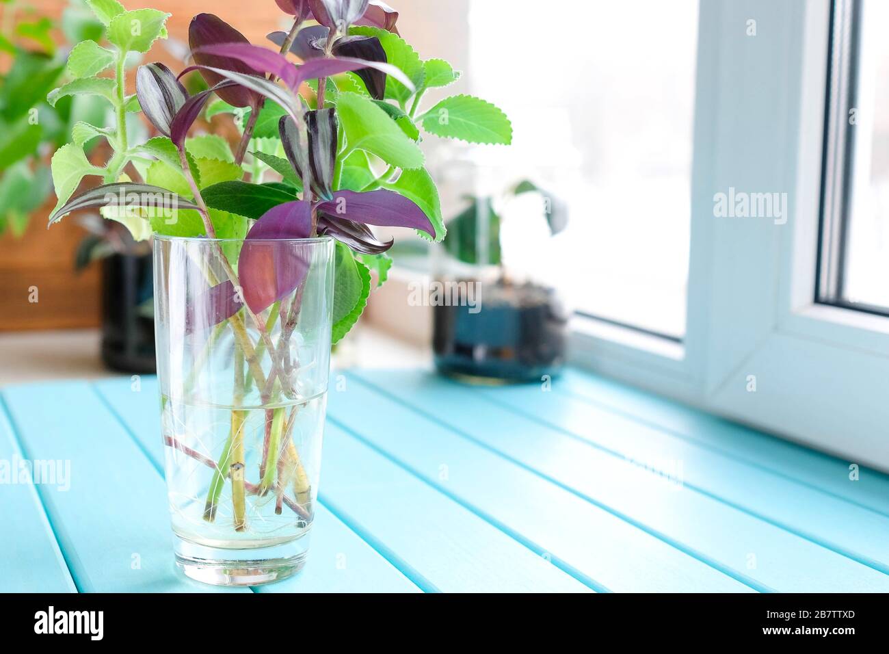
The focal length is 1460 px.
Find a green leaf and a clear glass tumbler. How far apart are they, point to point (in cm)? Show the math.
Green leaf: at (349, 291), depth ~ 66.0 cm
Clear glass tumbler: at (242, 402), depth ~ 62.7 cm
Offset in the image plane ~ 6.5 cm
Depth offset = 66.0 - 62.7 = 3.3 cm
Straight-line distance = sqrt(offset in the image plane**2 + depth offset**2) = sqrt(6.5**2 + 3.3**2) = 7.3 cm
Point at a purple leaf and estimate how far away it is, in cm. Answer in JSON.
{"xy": [288, 68], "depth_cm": 57.9}
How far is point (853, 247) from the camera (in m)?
0.86
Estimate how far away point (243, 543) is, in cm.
64.1
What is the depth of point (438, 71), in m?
0.65
